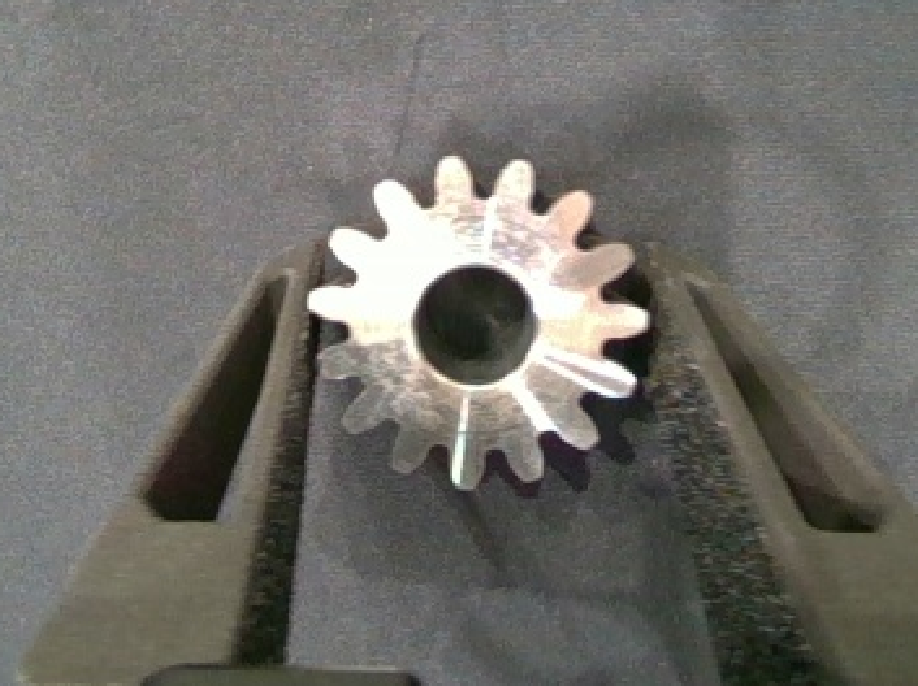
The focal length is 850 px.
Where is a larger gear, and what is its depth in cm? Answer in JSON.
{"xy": [479, 320], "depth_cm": 12.1}
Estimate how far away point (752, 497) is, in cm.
8.0
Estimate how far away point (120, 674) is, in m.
0.064
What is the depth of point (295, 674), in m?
0.062
